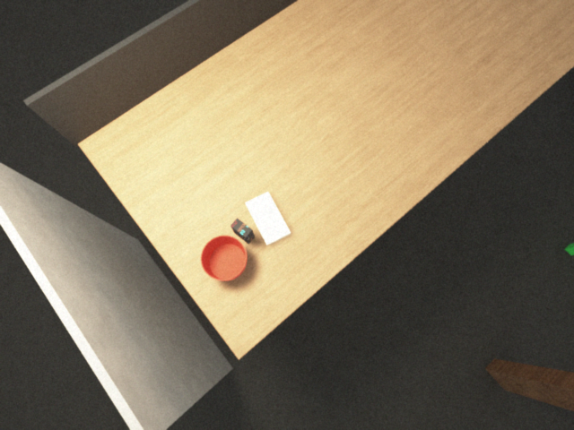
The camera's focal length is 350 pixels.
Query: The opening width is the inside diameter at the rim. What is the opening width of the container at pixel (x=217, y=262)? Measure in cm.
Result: 12.2 centimeters
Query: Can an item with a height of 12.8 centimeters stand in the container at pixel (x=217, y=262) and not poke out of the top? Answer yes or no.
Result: no
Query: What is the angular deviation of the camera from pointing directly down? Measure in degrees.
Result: 17 degrees
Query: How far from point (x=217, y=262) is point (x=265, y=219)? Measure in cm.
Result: 19.2 centimeters
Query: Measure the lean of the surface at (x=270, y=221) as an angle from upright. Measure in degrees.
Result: 90 degrees
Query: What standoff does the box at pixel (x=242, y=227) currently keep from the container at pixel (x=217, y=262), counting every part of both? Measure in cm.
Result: 1.5 centimeters
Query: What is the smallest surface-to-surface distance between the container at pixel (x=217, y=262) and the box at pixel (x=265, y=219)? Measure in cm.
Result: 6.7 centimeters
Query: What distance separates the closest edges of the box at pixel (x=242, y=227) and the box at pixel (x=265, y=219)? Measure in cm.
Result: 2.1 centimeters
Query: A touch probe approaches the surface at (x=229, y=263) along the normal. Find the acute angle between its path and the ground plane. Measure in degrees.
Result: 90 degrees
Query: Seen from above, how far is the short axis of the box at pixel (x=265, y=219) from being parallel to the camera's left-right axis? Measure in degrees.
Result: 29 degrees
